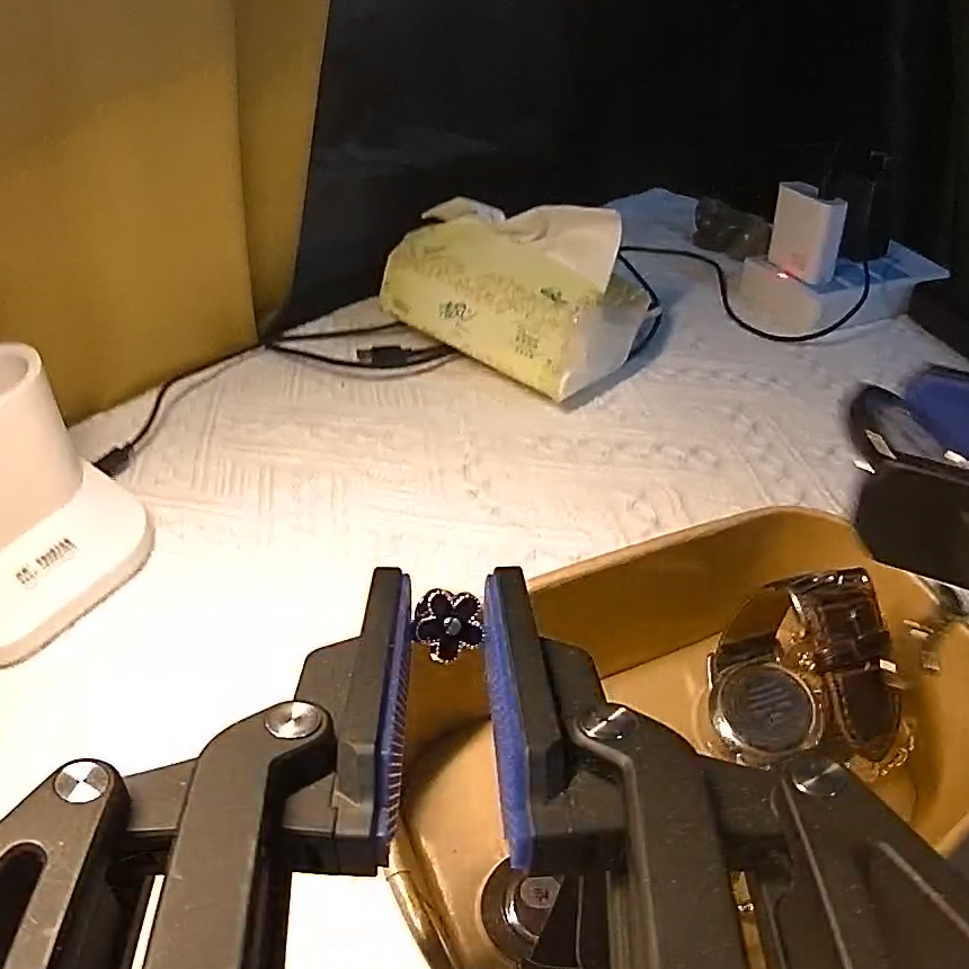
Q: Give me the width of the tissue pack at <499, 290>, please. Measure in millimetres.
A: 87 mm
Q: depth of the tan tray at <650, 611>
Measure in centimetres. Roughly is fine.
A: 19 cm
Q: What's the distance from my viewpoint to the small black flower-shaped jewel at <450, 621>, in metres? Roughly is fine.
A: 0.12 m
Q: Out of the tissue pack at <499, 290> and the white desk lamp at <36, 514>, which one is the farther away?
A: The tissue pack
